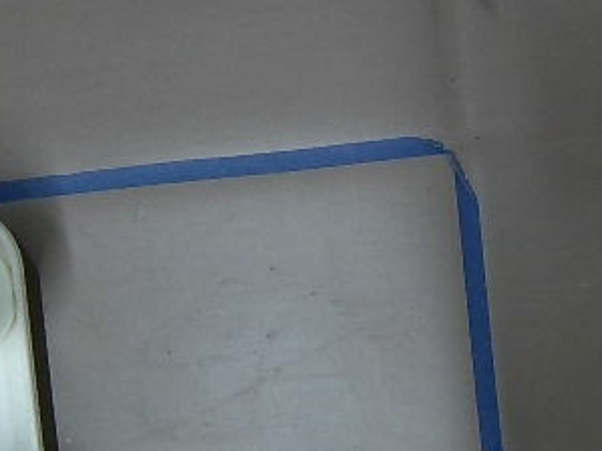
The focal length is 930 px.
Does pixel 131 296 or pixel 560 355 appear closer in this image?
pixel 560 355

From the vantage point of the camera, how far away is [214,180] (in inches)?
17.97

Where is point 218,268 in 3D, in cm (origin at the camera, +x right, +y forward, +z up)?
(-3.9, 46.1, -2.1)

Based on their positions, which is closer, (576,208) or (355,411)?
(576,208)

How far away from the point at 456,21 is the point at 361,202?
96mm

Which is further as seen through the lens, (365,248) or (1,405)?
(1,405)

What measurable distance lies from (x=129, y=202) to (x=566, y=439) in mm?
239

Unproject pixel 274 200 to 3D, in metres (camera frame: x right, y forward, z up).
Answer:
(-0.012, 0.452, 0.012)

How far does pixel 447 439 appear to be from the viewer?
451mm

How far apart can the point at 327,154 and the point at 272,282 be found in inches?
2.66

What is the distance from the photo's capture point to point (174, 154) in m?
0.458

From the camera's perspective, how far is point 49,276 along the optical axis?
477mm

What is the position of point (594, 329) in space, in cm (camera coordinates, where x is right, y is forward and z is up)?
(13.9, 43.3, -5.0)

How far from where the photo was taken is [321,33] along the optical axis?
439 millimetres

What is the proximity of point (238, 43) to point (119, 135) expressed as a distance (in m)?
0.073

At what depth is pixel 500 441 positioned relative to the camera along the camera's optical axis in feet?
1.464

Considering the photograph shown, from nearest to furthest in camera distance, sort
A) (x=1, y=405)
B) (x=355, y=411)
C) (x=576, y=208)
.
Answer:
(x=576, y=208) < (x=355, y=411) < (x=1, y=405)

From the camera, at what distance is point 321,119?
0.444 m

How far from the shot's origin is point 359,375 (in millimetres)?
455

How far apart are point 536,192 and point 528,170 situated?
0.44 inches

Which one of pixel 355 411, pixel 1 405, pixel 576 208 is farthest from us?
pixel 1 405

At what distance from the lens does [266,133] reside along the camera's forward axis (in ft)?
1.474

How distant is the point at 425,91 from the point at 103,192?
0.532 feet
